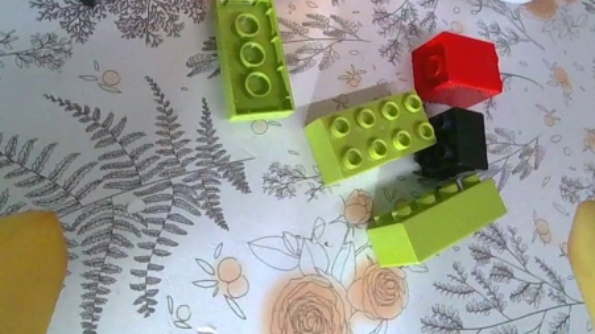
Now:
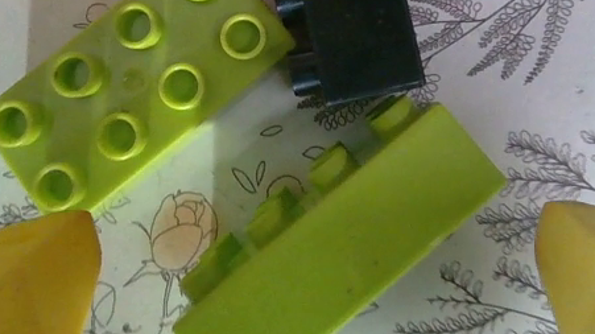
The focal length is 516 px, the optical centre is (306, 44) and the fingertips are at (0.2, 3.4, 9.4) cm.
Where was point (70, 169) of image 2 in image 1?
[360, 153]
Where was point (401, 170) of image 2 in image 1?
[477, 196]
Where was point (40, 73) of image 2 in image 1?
[350, 111]
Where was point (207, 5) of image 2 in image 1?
[414, 114]
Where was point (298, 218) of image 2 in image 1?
[443, 201]
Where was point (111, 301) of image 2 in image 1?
[322, 228]
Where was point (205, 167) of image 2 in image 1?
[372, 183]
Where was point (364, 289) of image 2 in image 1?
[463, 232]
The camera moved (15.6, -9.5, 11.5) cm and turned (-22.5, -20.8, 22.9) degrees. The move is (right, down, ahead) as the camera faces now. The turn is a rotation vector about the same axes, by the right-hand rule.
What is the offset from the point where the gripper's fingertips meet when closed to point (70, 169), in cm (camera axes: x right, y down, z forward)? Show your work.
Same point in image 1: (360, 153)
Lens distortion: small
Without the rotation = (360, 153) rotated by (22.5, 20.8, -22.9) degrees = (566, -124)
Shift in x = 566 − 70 = 496 px
Pixels from centre = 566 − 306 = 260 px
Depth = (focal length × move right − pixels from centre × move ahead) ÷ shift = (516 × 15.6 − 260 × 11.5) ÷ 496 = (8049.6 − 2990) ÷ 496 = 5059.6 ÷ 496 = 10.2 cm
Right of the camera = (x − centre x) × depth ÷ focal length = (70 − 306) × 10.2 ÷ 516 = -4.7 cm
Down from the camera = (y − centre y) × depth ÷ focal length = (169 − 44) × 10.2 ÷ 516 = 2.5 cm
Offset = (right, down, depth) − fingertips = (-4.7, 2.5, 10.2) − (0.2, 3.4, 9.4) = (-4.9, -0.9, 0.8) cm
Between the fingers? maybe
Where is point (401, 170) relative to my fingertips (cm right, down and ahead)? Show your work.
Same point in image 1: (477, 196)
Lens distortion: small
Without the rotation = (477, 196) rotated by (22.5, 20.8, -22.9) degrees = (735, -136)
Shift in x = 735 − 401 = 334 px
Pixels from centre = 735 − 306 = 429 px
Depth = (focal length × move right − pixels from centre × move ahead) ÷ shift = (516 × 15.6 − 429 × 11.5) ÷ 334 = (8049.6 − 4933.5) ÷ 334 = 3116.1 ÷ 334 = 9.3 cm
Right of the camera = (x − centre x) × depth ÷ focal length = (401 − 306) × 9.3 ÷ 516 = 1.7 cm
Down from the camera = (y − centre y) × depth ÷ focal length = (170 − 44) × 9.3 ÷ 516 = 2.3 cm
Offset = (right, down, depth) − fingertips = (1.7, 2.3, 9.3) − (0.2, 3.4, 9.4) = (1.5, -1.1, -0.1) cm
Between the fingers? maybe
